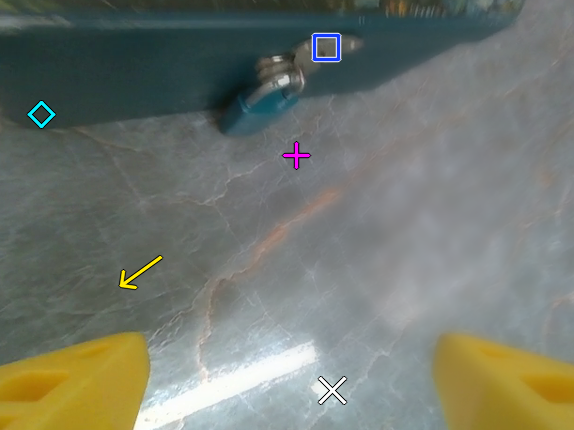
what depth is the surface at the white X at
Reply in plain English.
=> The z-distance from the camera to the surface at the white X is 6.7 inches.
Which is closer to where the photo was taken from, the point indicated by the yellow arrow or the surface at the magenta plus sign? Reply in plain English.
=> In this photo, of the point indicated by the yellow arrow and the surface at the magenta plus sign, the one closer to the camera is the point indicated by the yellow arrow.
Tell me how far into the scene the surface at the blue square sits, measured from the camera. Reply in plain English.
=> Looking through the camera, the surface at the blue square is about 3.9 inches away.
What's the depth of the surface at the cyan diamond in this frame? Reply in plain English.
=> The camera's distance to the surface at the cyan diamond comes out to 4.2 inches.
